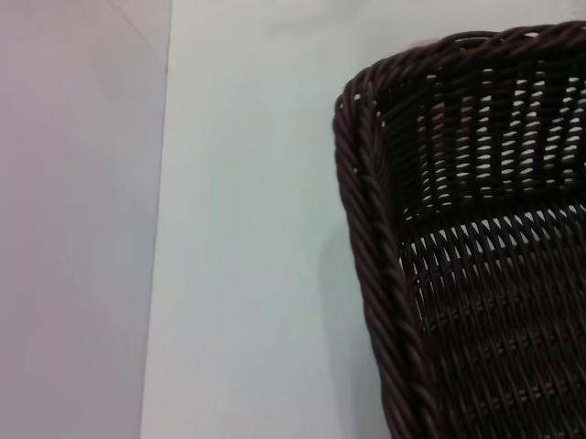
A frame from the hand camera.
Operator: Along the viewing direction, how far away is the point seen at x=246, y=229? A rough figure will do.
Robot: 45 centimetres
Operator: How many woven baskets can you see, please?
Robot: There is one woven basket.
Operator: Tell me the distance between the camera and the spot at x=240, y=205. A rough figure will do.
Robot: 46 centimetres
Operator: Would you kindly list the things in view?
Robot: A dark woven basket, a pale surface
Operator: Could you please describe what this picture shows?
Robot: A dark brown woven basket with a braided rim sits on a smooth, pale surface, seen close up from above.
